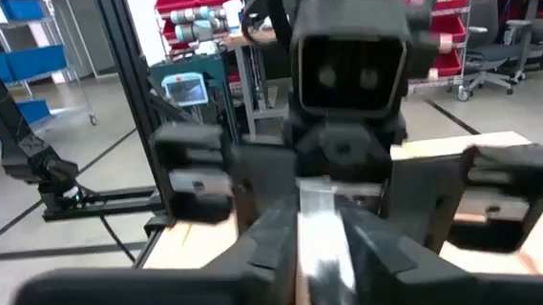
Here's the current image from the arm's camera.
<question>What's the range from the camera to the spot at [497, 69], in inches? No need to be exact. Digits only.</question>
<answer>137</answer>
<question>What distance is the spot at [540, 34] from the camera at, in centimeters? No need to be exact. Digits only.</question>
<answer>317</answer>
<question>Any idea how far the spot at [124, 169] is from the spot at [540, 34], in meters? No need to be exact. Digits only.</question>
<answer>4.47</answer>
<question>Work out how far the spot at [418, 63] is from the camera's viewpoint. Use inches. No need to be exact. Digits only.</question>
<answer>5</answer>
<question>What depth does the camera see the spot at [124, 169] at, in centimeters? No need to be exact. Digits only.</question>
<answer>285</answer>
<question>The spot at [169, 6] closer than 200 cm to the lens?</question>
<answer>nope</answer>
